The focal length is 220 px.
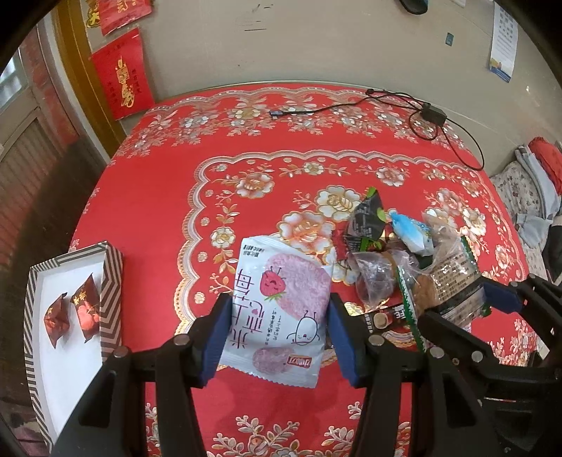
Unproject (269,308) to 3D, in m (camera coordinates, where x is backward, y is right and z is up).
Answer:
(-0.105, -0.004, -0.033)

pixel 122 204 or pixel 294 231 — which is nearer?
pixel 294 231

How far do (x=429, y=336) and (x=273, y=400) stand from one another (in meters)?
0.138

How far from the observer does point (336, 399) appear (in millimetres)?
151

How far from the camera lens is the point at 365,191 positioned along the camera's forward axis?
260 mm

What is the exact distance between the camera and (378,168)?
0.283 meters

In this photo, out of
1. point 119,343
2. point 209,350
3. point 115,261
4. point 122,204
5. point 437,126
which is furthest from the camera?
point 437,126

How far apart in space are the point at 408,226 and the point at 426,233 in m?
0.036

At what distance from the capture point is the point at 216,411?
0.476ft

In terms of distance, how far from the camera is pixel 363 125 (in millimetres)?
338

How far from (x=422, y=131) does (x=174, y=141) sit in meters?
0.509

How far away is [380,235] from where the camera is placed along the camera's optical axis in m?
0.174

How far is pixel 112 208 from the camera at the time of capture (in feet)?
0.832

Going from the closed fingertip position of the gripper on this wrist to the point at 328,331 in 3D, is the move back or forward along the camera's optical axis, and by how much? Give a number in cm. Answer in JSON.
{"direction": "back", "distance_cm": 2.4}

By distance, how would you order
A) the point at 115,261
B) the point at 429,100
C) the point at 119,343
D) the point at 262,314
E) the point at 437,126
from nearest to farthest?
the point at 262,314
the point at 119,343
the point at 115,261
the point at 437,126
the point at 429,100

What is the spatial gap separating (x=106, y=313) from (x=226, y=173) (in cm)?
22.5

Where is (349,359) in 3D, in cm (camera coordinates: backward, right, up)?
(-7.3, 2.8, -4.6)

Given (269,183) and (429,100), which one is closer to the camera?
(269,183)

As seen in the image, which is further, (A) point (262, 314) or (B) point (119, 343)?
(B) point (119, 343)

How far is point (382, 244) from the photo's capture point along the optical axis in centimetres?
20.9

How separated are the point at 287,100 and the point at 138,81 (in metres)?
0.397

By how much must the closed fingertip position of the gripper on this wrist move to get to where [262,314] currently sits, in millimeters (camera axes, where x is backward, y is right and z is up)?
(26, -8, -2)

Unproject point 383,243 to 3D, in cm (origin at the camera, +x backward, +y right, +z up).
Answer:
(-21.1, 11.3, -0.1)

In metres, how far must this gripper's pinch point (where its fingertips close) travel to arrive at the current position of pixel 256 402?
0.110

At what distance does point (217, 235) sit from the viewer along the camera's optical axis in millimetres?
229

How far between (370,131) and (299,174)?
0.622 ft

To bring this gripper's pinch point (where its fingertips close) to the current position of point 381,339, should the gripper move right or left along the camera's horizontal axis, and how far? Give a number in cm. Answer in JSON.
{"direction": "right", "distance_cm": 4.2}
